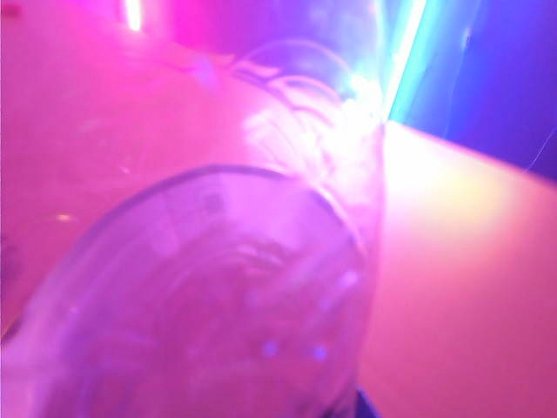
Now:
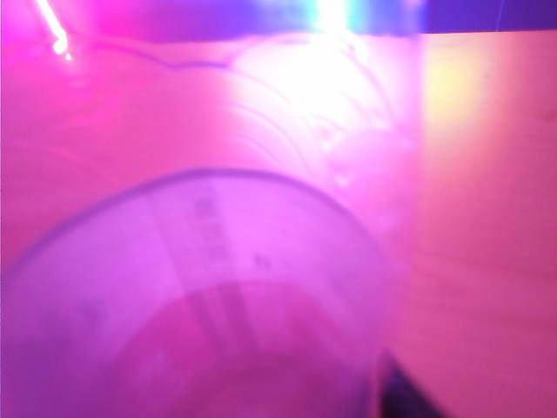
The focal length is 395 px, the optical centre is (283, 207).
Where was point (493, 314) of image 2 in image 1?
out of view
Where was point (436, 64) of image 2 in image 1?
[491, 203]
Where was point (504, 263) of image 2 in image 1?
out of view
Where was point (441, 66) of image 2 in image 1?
[496, 207]
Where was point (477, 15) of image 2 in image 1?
[521, 143]
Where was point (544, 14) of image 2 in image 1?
out of view
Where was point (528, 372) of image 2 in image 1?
out of view
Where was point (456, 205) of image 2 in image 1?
[485, 370]
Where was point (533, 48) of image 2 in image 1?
out of view
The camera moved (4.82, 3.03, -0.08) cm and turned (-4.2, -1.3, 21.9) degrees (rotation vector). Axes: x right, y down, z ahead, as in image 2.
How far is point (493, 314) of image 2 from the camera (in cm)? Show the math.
Match in image 1: out of view, so can't triangulate
Depth: about 19.2 cm
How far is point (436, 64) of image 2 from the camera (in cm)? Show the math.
Match in image 1: (491, 203)
Lens distortion: small
Without the rotation = (491, 203) rotated by (4.2, 1.3, -21.9) degrees = (482, 93)
Shift in x = 482 - 436 = 46 px
Pixels from centre = 482 - 283 = 199 px
Depth = (focal length * move right - pixels from centre * move ahead) / shift = (395 * 4.82 - 199 * (-0.08)) / 46 = (1903.9 - (-15.92)) / 46 = 1919.82 / 46 = 41.7 cm
